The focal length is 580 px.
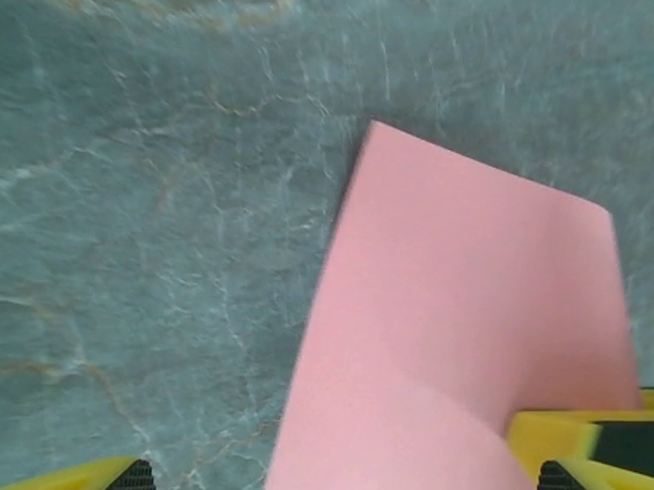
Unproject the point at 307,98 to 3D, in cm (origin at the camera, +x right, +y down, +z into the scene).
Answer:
(-0.7, -5.2, 20.8)

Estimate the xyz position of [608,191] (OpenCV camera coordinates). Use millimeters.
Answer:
(174, -33, 353)

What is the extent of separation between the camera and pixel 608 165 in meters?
0.352

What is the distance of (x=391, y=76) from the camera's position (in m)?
0.234

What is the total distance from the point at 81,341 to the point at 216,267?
0.047 meters

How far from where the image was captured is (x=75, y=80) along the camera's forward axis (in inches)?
6.27

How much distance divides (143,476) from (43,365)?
3.21 inches

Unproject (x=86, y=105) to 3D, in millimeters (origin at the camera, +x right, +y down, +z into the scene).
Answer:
(-66, -38, 161)

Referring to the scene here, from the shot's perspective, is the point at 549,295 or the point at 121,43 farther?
the point at 549,295

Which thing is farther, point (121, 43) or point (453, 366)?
point (453, 366)

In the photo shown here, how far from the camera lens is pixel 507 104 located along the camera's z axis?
0.284m

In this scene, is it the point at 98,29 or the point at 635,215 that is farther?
the point at 635,215

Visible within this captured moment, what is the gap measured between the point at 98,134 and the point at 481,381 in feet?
0.542

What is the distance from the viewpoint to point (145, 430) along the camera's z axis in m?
0.172

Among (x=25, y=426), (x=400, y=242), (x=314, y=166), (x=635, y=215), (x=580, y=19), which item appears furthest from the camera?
(x=635, y=215)

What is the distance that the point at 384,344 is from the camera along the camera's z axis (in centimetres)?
22.4

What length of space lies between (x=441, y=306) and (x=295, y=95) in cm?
10.2

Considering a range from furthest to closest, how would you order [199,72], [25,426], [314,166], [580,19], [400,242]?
[580,19] → [400,242] → [314,166] → [199,72] → [25,426]

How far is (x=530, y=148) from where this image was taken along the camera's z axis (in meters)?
0.298

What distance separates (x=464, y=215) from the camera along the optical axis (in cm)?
24.9

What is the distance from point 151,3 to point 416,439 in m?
0.178

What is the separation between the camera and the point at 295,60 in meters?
0.205

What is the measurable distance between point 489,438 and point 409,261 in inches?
3.03
